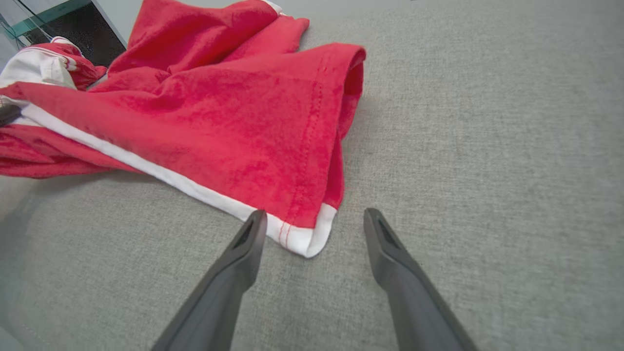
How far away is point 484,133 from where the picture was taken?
0.121 metres

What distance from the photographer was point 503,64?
153 millimetres

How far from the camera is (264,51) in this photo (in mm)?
203

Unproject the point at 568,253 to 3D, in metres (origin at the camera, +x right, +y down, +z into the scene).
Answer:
(0.091, 0.028, 0.081)

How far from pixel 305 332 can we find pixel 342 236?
39 millimetres

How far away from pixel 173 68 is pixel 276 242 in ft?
0.574

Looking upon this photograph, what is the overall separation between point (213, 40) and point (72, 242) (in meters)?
0.178

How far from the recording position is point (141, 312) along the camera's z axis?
109 millimetres

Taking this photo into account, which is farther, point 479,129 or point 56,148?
point 56,148

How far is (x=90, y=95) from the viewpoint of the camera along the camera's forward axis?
0.573 feet

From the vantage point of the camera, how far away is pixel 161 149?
0.143 metres

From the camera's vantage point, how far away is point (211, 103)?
150 millimetres

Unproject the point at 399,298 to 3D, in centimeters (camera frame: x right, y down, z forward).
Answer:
(2.6, 3.6, 6.9)

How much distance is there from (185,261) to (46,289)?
0.345ft

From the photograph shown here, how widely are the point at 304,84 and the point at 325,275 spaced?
8.8cm

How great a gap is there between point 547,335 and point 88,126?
0.822 feet

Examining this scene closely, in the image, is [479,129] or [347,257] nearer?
[347,257]

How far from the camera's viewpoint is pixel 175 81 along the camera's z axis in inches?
6.39

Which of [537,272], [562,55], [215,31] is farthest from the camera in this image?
[215,31]

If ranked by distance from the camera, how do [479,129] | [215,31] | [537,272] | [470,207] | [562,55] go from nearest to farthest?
1. [537,272]
2. [470,207]
3. [479,129]
4. [562,55]
5. [215,31]

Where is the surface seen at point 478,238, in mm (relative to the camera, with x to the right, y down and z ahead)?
(65, 25, 92)

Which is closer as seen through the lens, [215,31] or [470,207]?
[470,207]

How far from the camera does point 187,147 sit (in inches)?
5.44
